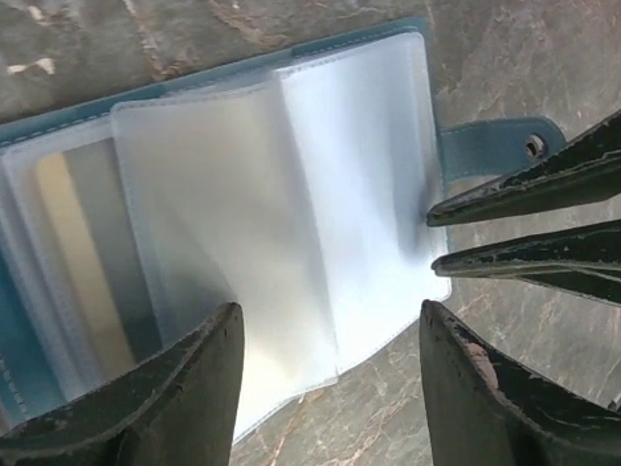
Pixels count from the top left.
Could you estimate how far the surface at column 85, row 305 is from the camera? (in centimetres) 13.6
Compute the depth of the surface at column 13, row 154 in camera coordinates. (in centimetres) 11.7
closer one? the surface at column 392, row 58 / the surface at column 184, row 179 surface at column 184, row 179
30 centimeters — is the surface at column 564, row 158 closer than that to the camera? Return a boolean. True
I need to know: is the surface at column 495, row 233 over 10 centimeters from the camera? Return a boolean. True
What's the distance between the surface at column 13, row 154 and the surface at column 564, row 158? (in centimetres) 13.8
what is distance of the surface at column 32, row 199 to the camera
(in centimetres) 12.2
